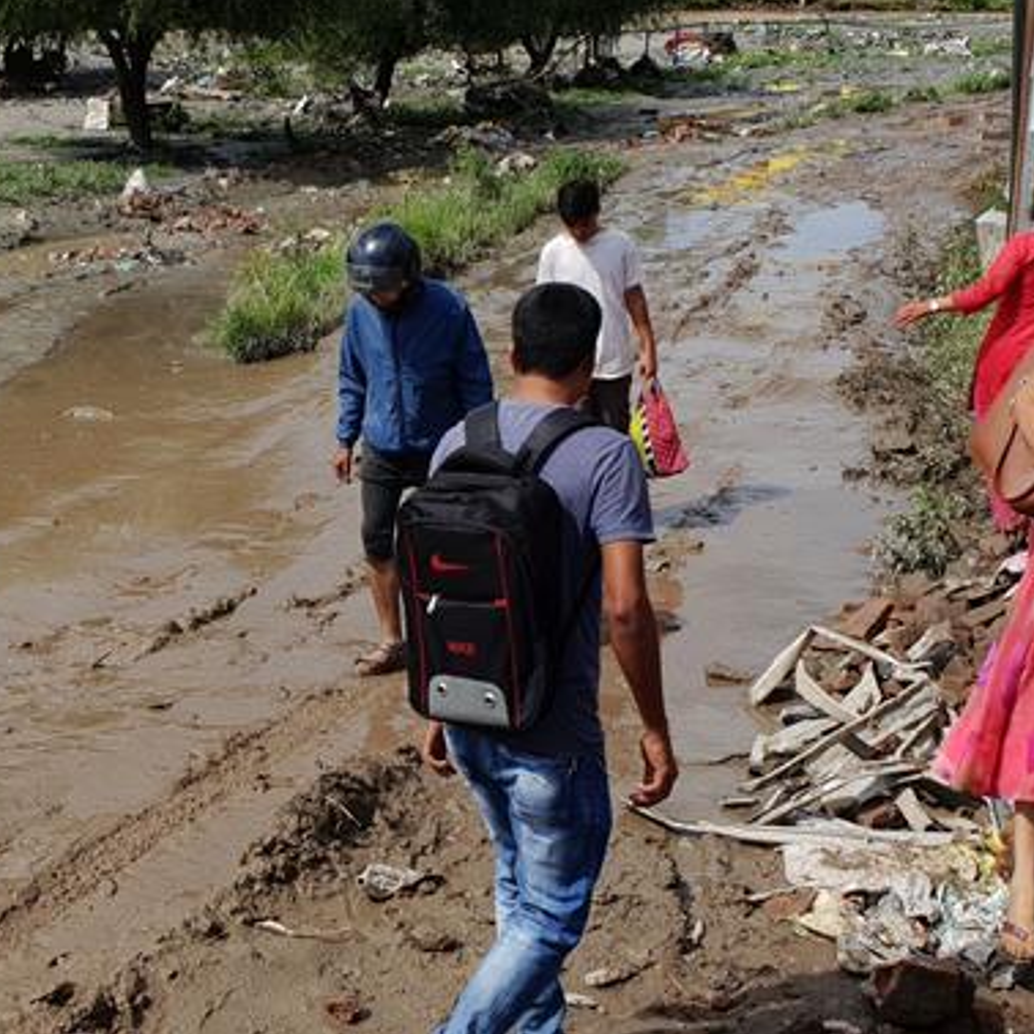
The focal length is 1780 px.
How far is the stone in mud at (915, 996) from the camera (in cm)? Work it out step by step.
Edge pixels: (868, 993), (974, 1002)
Actual span: about 25.1 cm
Span in pixels = sqrt((974 - 868)^2 + (1002 - 993)^2) = 106 px
Distance = focal length * actual span / span in pixels = 1780 * 25.1 / 106 = 421.5 cm
